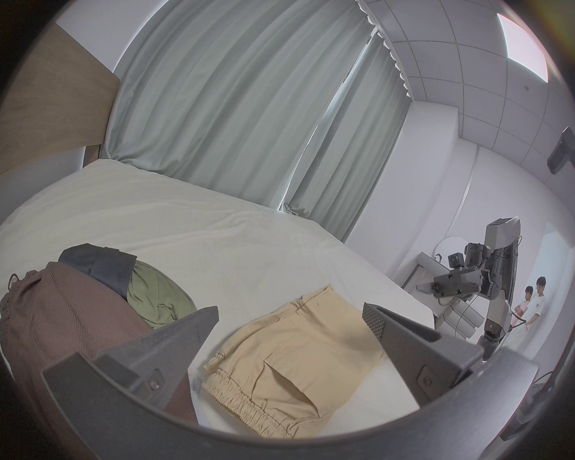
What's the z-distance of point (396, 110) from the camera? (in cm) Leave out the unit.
154.8
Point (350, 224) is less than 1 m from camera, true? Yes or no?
no
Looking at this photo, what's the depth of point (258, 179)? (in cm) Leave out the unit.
122.2
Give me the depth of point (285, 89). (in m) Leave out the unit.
0.907
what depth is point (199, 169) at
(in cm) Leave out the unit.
93.8
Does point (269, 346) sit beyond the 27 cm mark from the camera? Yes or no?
no
